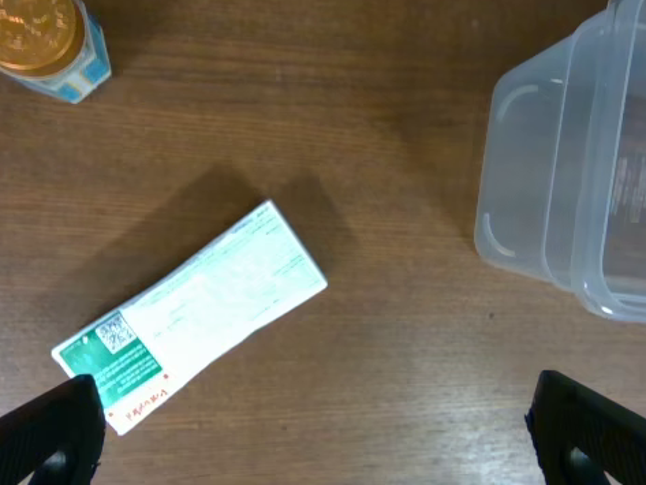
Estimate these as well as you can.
[request] distance left right from fingers to the small bottle @ [36, 33]?
[reply] left by 105 mm
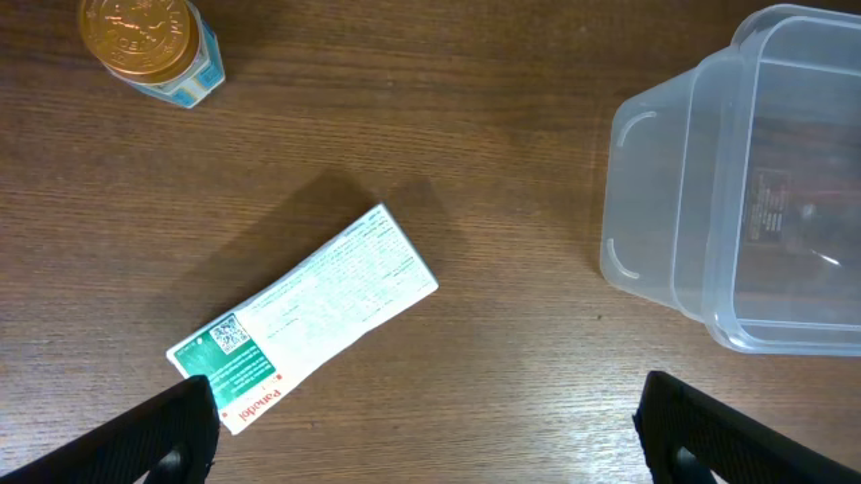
[request] distance left right from fingers to the small bottle @ [151, 41]?
[reply] left by 105 mm
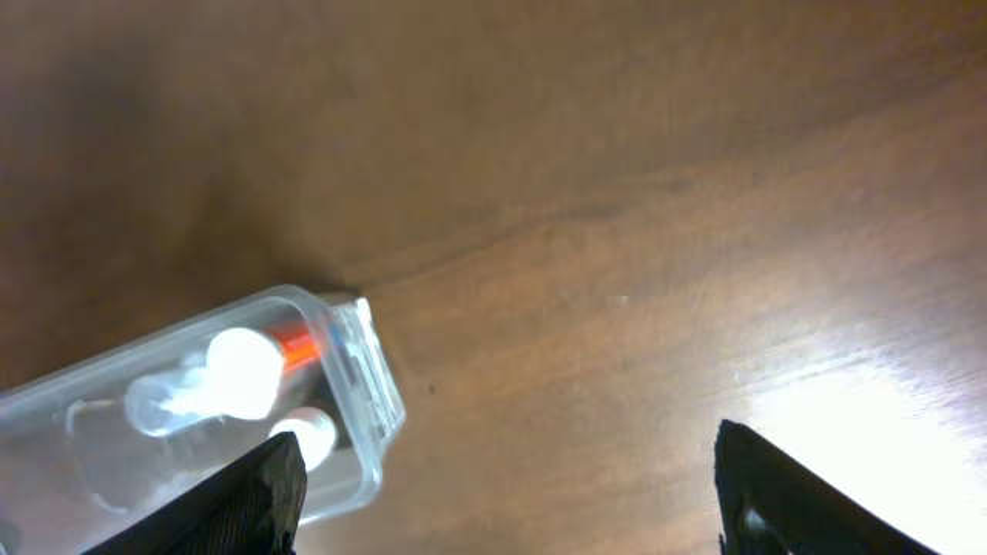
[request] distance left right from fingers to the white cap @ [306, 421]?
[reply] left by 98 mm
